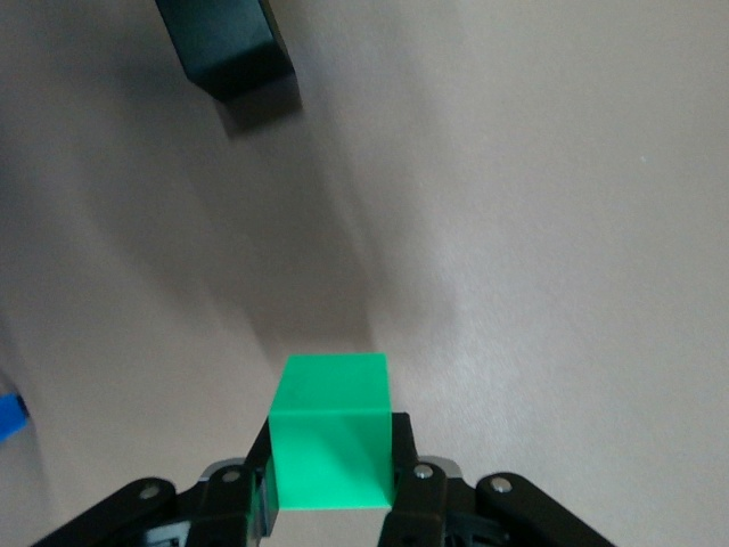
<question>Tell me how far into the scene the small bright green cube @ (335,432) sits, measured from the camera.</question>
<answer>Around 0.121 m</answer>
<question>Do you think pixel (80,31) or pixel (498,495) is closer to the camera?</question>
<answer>Pixel (498,495)</answer>
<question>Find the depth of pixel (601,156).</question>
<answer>Around 0.189 m</answer>
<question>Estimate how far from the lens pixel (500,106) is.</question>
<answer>Around 0.187 m</answer>
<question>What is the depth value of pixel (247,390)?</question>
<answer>Around 0.209 m</answer>
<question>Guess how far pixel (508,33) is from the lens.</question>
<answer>Around 0.183 m</answer>
